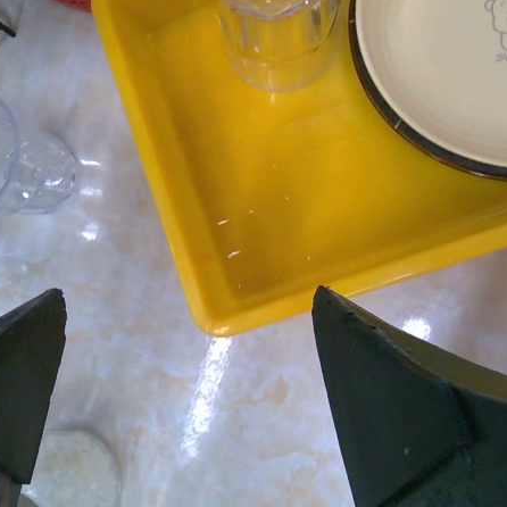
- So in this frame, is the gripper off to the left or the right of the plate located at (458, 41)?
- Left.
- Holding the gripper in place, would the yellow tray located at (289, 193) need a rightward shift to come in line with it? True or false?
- False.
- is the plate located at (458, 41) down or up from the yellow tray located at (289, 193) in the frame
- Up.
